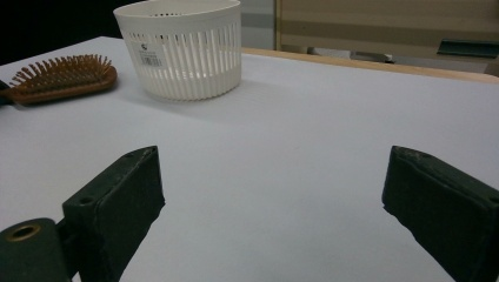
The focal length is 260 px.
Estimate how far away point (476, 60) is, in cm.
112.1
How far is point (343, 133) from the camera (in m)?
0.250
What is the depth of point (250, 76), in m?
0.377
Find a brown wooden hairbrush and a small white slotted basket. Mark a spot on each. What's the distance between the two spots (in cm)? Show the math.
Brown wooden hairbrush: pixel (58, 79), depth: about 34.9 cm
Small white slotted basket: pixel (180, 34), depth: about 26.7 cm
Offset across the image: about 19.2 cm
Depth offset = 34.9 - 26.7 = 8.2 cm
Distance = sqrt(offset across the image^2 + depth offset^2) = sqrt(19.2^2 + 8.2^2) = 20.9 cm
